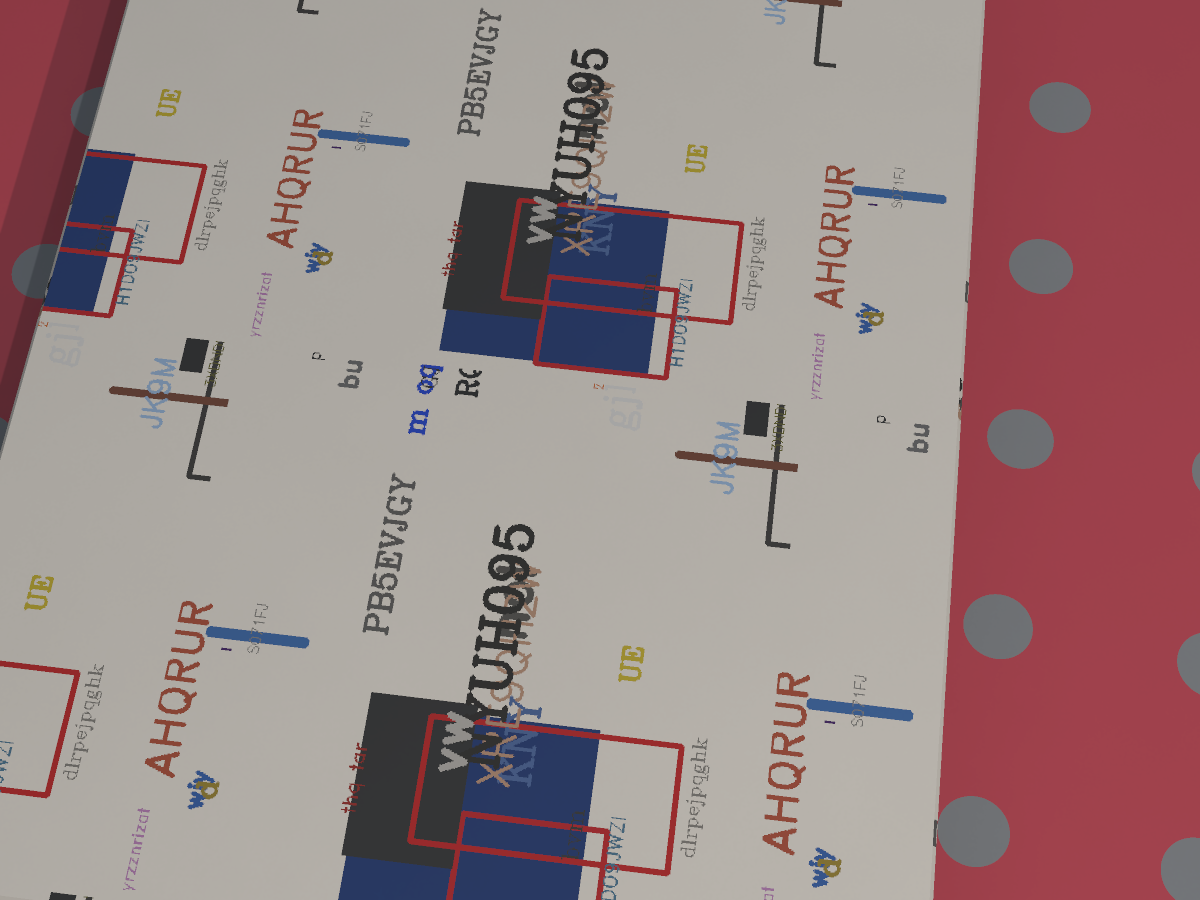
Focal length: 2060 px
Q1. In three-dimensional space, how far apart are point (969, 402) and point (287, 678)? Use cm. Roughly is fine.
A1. 19 cm or so.

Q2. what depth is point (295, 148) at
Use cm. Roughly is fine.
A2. It's about 48 cm away.

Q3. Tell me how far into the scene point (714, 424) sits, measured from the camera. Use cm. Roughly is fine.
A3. Maybe 45 cm.

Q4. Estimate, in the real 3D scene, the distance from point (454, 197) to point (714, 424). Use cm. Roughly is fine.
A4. Best guess: 8 cm.

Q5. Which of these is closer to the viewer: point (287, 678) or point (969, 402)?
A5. Point (287, 678) sits closer.

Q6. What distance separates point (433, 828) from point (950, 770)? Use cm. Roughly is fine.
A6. ~13 cm

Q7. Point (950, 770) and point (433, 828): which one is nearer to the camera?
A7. That's point (433, 828).

